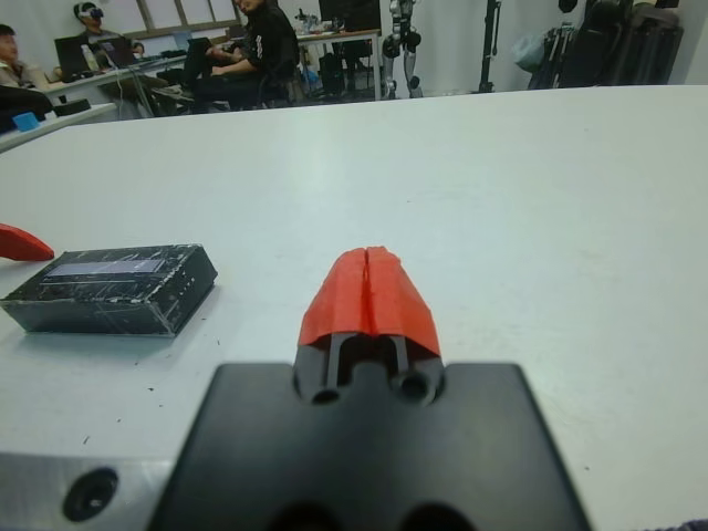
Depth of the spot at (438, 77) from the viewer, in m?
about 2.86 meters

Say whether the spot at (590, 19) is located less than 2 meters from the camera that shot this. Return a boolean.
true

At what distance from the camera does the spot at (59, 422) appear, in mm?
about 149 millimeters

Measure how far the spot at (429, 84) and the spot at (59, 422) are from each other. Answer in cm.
about 339 centimeters

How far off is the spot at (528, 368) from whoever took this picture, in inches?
about 6 inches

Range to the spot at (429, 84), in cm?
about 291 centimeters

